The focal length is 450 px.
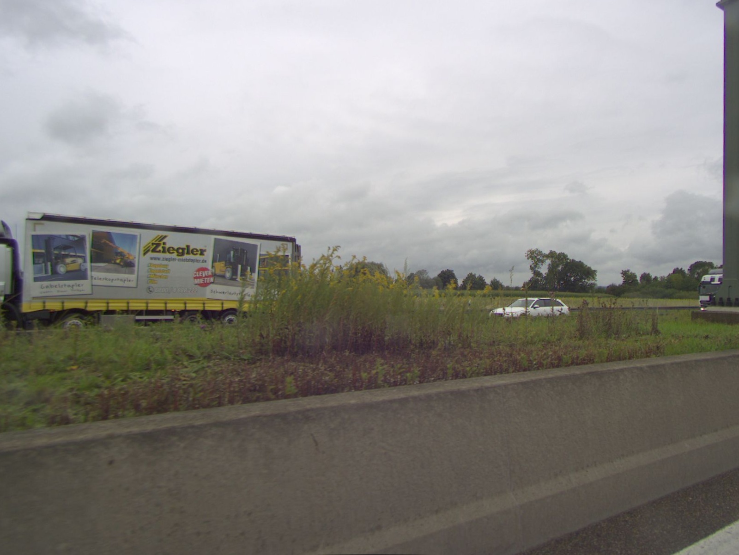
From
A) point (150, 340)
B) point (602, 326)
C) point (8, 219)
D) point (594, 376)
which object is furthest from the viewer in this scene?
point (8, 219)

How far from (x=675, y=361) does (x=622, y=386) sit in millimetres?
751

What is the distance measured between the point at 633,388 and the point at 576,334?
7.27 ft

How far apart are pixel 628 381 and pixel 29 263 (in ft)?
55.5

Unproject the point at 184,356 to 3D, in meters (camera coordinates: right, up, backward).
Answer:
(-1.44, -0.59, -3.56)

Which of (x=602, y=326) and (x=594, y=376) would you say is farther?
(x=602, y=326)

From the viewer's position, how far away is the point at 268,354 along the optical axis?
368 cm

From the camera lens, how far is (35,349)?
3.45 meters

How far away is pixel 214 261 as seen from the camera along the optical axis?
17358mm

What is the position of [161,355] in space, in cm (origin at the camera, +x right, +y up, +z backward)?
(-151, -55, -332)

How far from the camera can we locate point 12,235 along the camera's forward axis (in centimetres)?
1447

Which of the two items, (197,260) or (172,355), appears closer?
(172,355)

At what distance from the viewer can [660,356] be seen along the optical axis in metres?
3.78

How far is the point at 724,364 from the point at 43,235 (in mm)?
17338

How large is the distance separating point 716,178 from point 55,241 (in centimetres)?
1789

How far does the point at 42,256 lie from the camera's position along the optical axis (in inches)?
579

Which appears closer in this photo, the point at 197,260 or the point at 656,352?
the point at 656,352

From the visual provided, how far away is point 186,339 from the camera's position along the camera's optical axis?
12.4ft

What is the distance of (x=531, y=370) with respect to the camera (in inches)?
117

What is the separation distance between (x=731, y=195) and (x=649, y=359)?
7.22 metres

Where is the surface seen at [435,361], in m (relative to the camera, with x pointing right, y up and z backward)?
(0.47, -0.57, -3.19)

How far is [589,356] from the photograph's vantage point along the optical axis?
3.67 metres

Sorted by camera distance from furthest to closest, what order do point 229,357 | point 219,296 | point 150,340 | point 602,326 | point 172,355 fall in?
point 219,296, point 602,326, point 150,340, point 229,357, point 172,355
